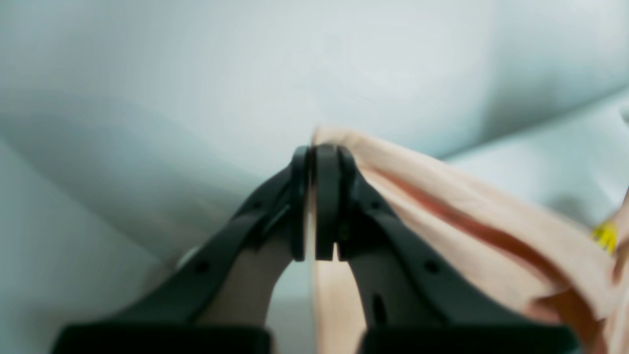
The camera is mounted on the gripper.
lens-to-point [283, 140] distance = 0.575 m
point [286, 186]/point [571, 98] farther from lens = point [571, 98]
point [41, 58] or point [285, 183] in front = point [285, 183]
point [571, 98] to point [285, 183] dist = 0.805 m
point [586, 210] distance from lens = 0.465 m
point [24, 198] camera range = 0.500 m
